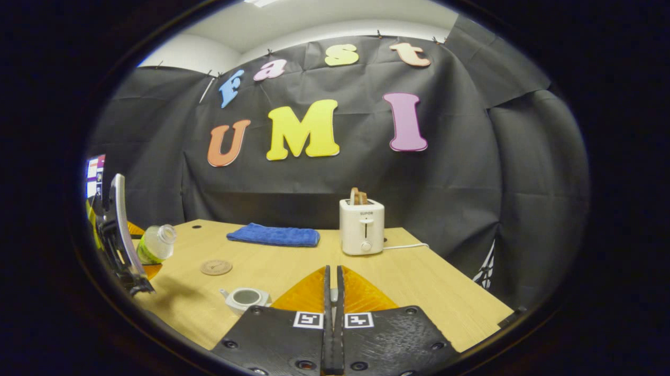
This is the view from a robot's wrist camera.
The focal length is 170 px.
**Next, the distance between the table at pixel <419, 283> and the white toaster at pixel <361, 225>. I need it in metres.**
approx. 0.239 metres

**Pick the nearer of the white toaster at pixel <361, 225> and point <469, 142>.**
the white toaster at pixel <361, 225>

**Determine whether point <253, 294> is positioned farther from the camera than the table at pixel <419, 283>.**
no

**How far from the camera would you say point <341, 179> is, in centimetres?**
approx. 69.4 centimetres

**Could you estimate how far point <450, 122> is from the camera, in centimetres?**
approx. 55.8 centimetres

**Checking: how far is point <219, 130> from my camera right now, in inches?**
approx. 32.2 inches

